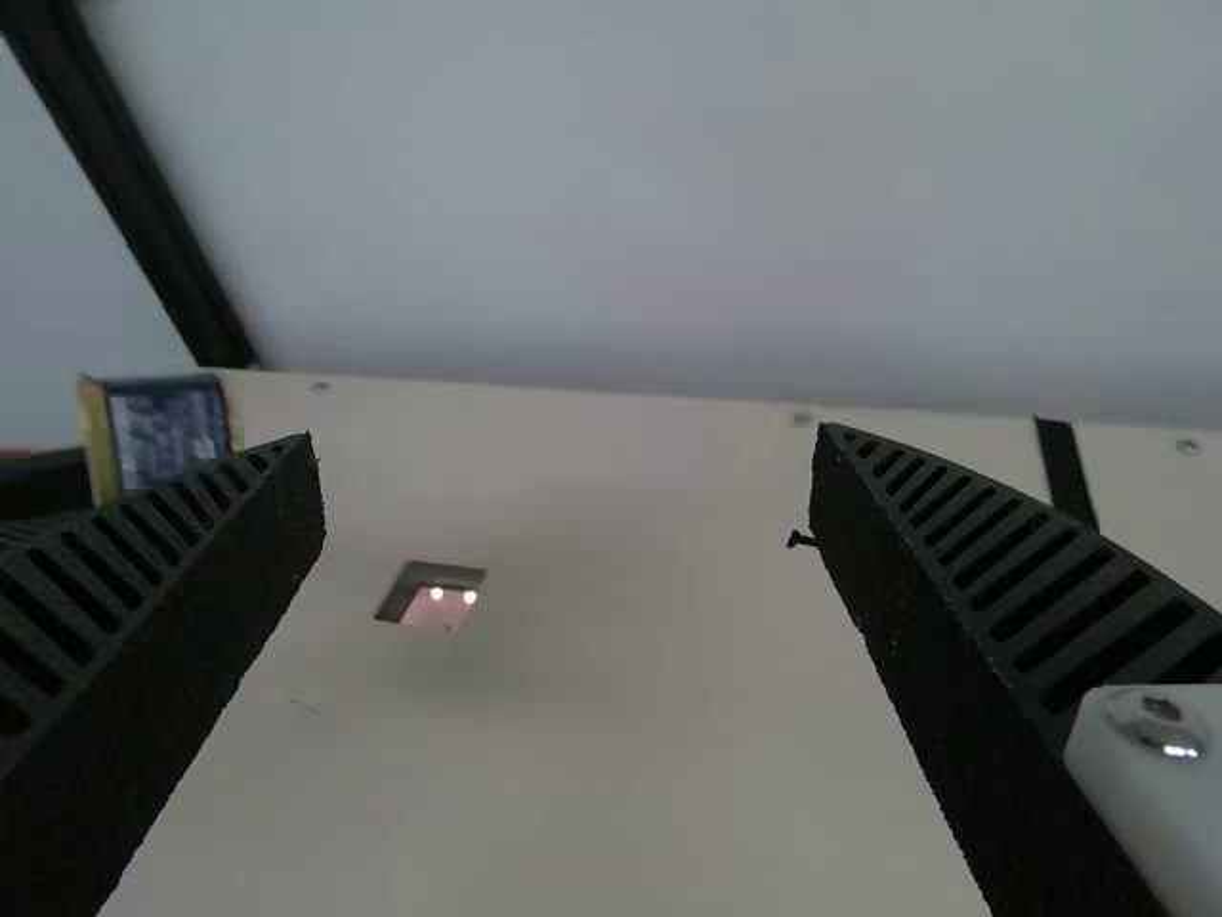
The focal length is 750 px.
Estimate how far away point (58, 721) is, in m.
0.066
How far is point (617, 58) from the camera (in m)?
0.496
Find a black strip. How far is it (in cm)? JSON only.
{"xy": [73, 71], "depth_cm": 57.9}
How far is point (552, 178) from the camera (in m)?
0.569
